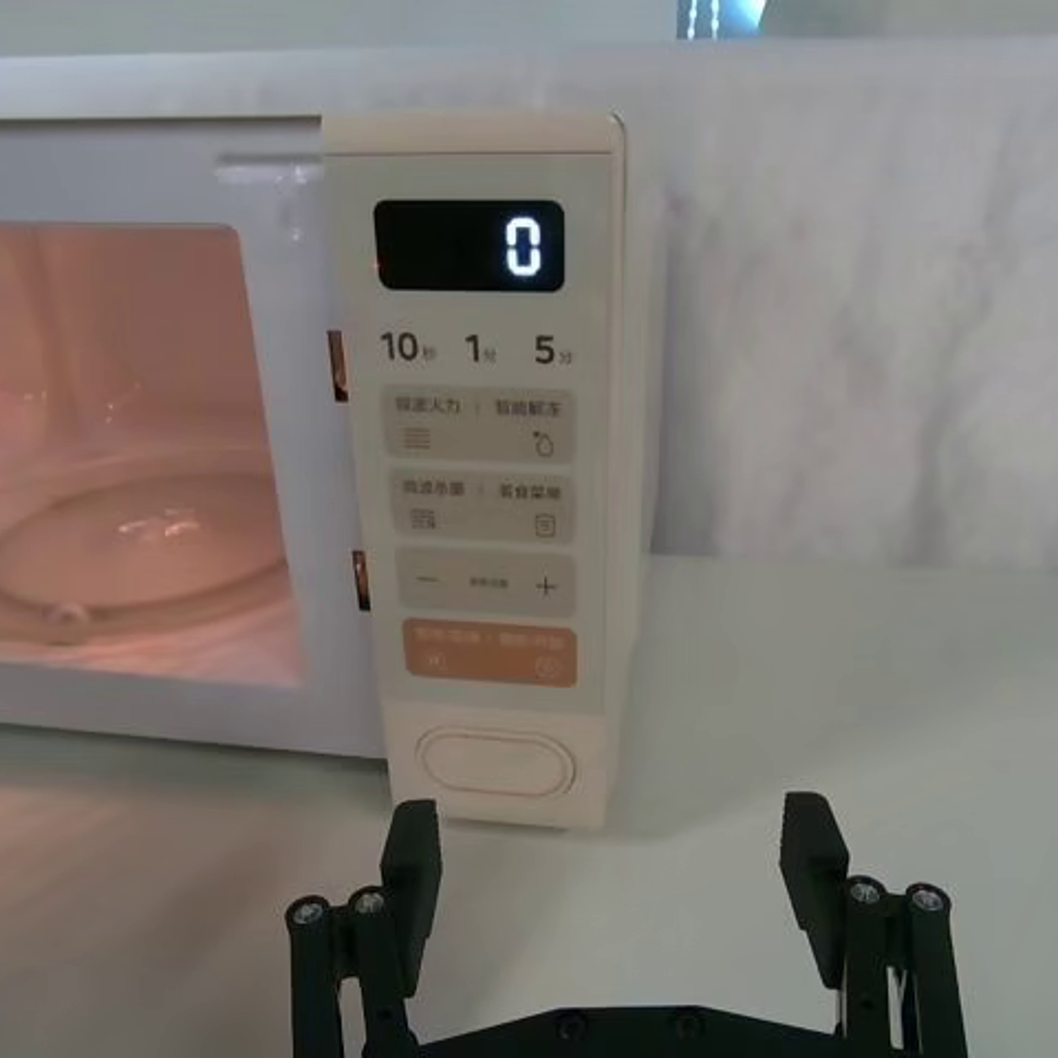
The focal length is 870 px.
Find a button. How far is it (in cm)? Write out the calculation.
Position in the image: (499, 765)
Edge pixels: (417, 757), (573, 770)
Apparent span = √((573 - 417)² + (770 - 757)²) = 157 px
Actual span ≈ 5.6 cm
Distance = focal length · actual span / apparent span = 870 · 5.6 / 157 = 31.0 cm
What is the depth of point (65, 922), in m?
0.295
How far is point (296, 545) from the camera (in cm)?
28.5
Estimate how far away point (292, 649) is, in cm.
35.1
